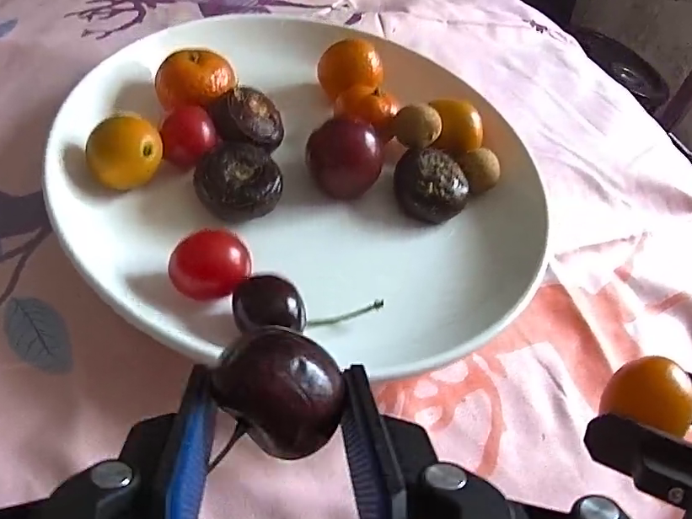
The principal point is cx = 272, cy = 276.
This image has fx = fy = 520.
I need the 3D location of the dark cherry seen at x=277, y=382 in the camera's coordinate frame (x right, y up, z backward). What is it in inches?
(0.0, -1.1, -4.2)
